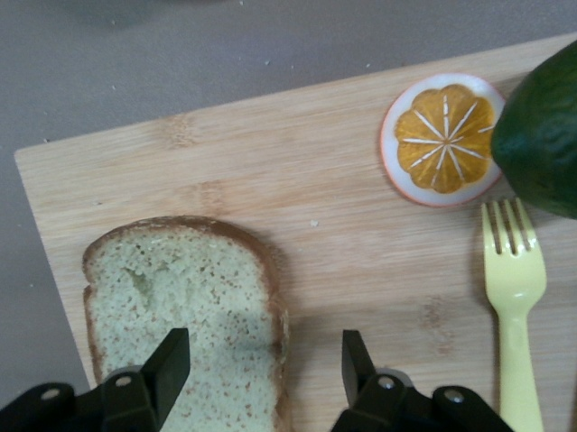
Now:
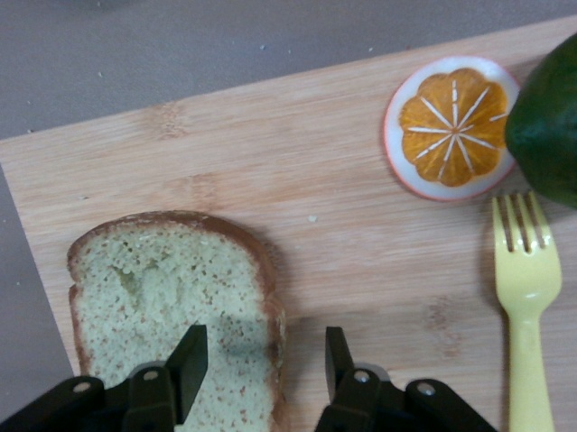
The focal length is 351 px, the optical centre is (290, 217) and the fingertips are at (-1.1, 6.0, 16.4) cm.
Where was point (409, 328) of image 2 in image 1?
[405, 327]
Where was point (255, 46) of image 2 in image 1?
[261, 61]
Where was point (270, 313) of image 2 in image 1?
[274, 312]
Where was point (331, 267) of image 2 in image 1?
[332, 269]
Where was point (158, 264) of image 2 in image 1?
[168, 266]
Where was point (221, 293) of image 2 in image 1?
[228, 293]
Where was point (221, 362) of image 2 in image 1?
[228, 358]
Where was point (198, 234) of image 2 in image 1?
[206, 237]
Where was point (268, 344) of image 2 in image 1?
[272, 341]
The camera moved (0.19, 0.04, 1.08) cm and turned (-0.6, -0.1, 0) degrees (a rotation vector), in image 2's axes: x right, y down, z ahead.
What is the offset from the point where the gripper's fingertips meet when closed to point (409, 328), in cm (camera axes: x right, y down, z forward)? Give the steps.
In image 1: (405, 327)
Lens distortion: small
Without the rotation = (405, 327) rotated by (0.6, 0.1, 0) degrees = (405, 323)
Shift in y = 323 - 328 = -5 px, too small to triangulate
Estimated depth ≈ 17.1 cm
Right of the camera = (x - centre x) * depth / focal length = (409 - 290) * 17.1 / 351 = 5.8 cm
Down from the camera = (y - centre y) * depth / focal length = (328 - 217) * 17.1 / 351 = 5.4 cm
Offset = (right, down, depth) - fingertips = (5.8, 5.4, 17.1) - (-1.1, 6.0, 16.4) = (6.9, -0.6, 0.7) cm
Between the fingers? no
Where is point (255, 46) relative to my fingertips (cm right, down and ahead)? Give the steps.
In image 1: (261, 61)
Lens distortion: small
Without the rotation = (261, 61) rotated by (0.6, 0.1, 0) degrees = (261, 57)
Shift in y = 57 - 46 = 11 px
Pixels from centre = 57 - 217 = -160 px
Depth = (focal length * move down - pixels from centre * move ahead) / shift = (351 * 0.04 - (-160) * 1.08) / 11 = (14.04 - (-172.8)) / 11 = 186.84 / 11 = 17.0 cm
Right of the camera = (x - centre x) * depth / focal length = (255 - 290) * 17.0 / 351 = -1.7 cm
Down from the camera = (y - centre y) * depth / focal length = (46 - 217) * 17.0 / 351 = -8.3 cm
Offset = (right, down, depth) - fingertips = (-1.7, -8.3, 17.0) - (-1.1, 6.0, 16.4) = (-0.6, -14.3, 0.6) cm
Between the fingers? no
